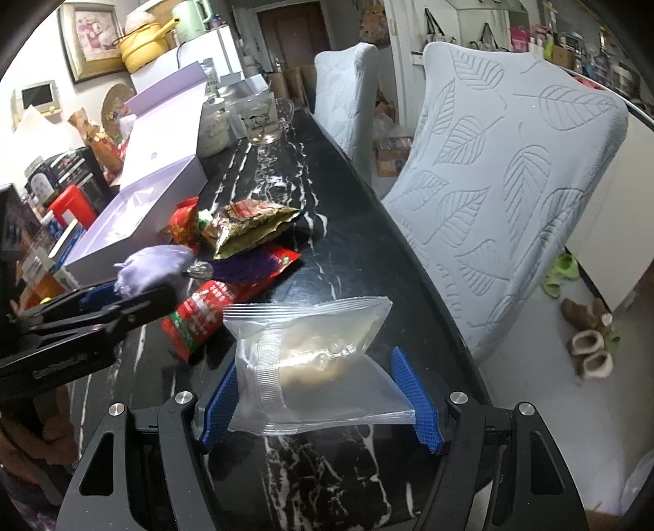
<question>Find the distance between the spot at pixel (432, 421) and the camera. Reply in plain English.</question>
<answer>Estimated at 64 millimeters.</answer>
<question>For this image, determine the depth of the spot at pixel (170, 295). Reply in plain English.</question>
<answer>Its depth is about 140 millimeters.</answer>
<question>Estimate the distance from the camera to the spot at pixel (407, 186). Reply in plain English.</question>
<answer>That's 513 millimeters.</answer>
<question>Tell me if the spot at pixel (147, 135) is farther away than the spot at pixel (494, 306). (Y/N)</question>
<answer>Y</answer>
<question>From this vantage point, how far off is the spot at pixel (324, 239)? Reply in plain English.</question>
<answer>239 millimeters from the camera.</answer>
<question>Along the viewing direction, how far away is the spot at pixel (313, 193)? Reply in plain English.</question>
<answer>Its depth is about 297 millimeters.</answer>
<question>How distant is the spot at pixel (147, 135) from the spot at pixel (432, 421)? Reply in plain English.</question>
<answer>Roughly 634 millimeters in a straight line.</answer>
